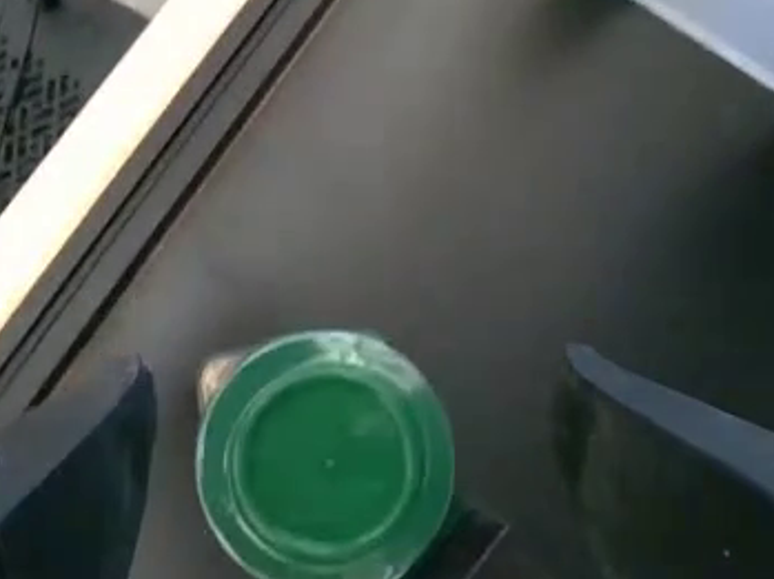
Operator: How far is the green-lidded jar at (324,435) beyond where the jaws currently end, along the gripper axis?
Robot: About 9 millimeters along the axis.
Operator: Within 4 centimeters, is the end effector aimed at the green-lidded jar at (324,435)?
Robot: Yep
